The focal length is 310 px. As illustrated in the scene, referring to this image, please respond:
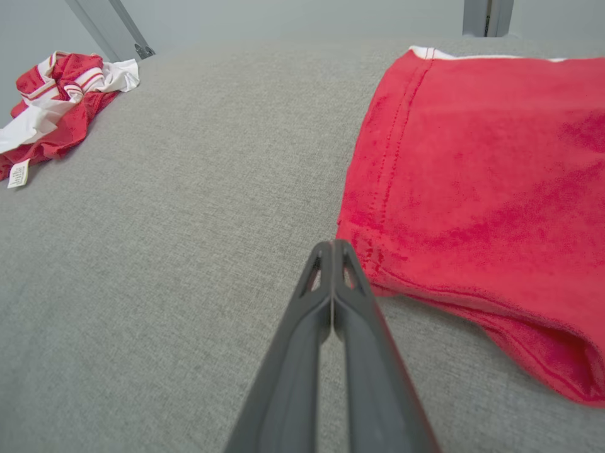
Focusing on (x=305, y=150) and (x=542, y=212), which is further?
(x=305, y=150)

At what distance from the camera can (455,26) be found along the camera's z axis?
523 millimetres

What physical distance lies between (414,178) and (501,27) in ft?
1.84

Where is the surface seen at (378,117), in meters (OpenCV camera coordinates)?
(0.036, -0.051, 0.144)

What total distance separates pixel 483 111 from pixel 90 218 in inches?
11.48

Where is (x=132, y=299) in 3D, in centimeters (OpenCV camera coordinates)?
(-10.7, 4.6, 20.1)

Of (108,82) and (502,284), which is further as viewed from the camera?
(108,82)

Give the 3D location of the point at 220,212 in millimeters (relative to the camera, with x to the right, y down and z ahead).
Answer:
(-56, -10, 217)

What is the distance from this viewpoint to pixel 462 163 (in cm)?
12.1

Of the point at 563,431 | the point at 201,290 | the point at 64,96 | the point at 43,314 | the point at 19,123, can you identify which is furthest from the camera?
the point at 64,96

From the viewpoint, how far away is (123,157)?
0.31m

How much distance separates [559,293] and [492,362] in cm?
4.2

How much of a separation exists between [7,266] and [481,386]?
0.36 meters

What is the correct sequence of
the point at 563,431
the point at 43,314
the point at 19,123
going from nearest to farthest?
the point at 563,431, the point at 43,314, the point at 19,123

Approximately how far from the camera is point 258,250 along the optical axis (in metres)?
0.19

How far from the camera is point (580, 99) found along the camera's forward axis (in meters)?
0.12

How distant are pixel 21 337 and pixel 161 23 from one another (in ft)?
3.26

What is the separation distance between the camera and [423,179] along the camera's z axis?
0.12 metres

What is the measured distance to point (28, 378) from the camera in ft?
0.67

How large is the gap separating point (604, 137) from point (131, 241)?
0.27 m

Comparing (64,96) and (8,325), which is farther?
(64,96)

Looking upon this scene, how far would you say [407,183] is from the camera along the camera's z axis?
4.90 inches

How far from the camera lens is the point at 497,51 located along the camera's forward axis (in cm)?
24.7
